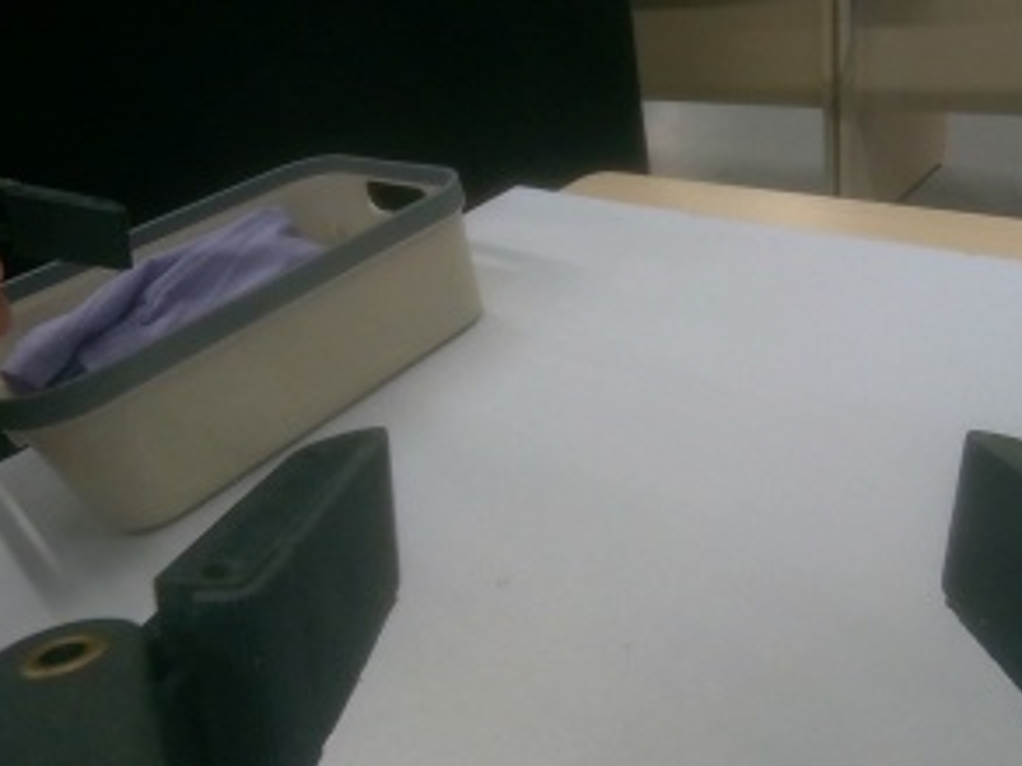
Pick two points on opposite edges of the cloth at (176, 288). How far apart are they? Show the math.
Real size ≈ 19.2 cm
Opposite edges: (6, 373), (291, 231)
Apparent size = √((291 − 6)² + (373 − 231)²) = 318 px
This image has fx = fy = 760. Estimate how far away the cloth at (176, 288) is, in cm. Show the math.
Distance from the camera = focal length × real size / apparent size = 760 × 19.2 / 318 = 45.9 cm
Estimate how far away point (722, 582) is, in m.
0.284
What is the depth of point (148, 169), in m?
1.009
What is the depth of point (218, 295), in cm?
49.9
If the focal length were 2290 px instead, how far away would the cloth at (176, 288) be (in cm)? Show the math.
Distance from the camera = focal length × real size / apparent size = 2290 × 19.2 / 318 = 138.3 cm
